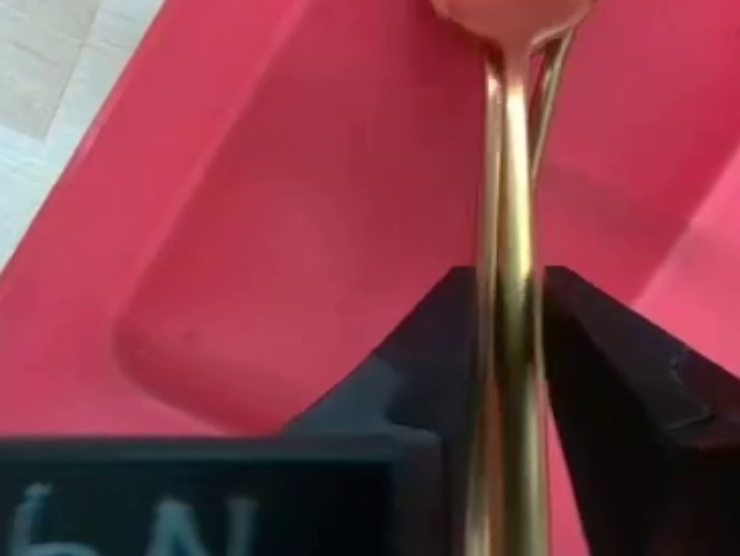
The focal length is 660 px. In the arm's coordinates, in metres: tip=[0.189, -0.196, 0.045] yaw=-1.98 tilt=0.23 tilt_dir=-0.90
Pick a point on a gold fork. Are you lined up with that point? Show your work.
Gold fork: at (505, 130)
Going straight down, the gripper lands at: (519, 294)
Error right in the image ≈ -0.002 m
Error up in the image ≈ 0.027 m
Image right, in the arm's axes = (cos(yaw), sin(yaw)) = (cos(-1.98), sin(-1.98)) = (-0.398, -0.917)
Image up, in the arm's axes = (-sin(yaw), cos(yaw)) = (0.917, -0.398)
Move = error right · image right + error up · image up = -0.002 · (-0.398, -0.917) + 0.027 · (0.917, -0.398) = (0.026, -0.009) m
Target = tip + move = (0.189, -0.196) + (0.026, -0.009) = (0.215, -0.205) m
Length of the move = √(0.026² + (-0.009)²) = 0.028 m
Lined up (within 0.02 m)? 0.028 ≥ 0.02, so no
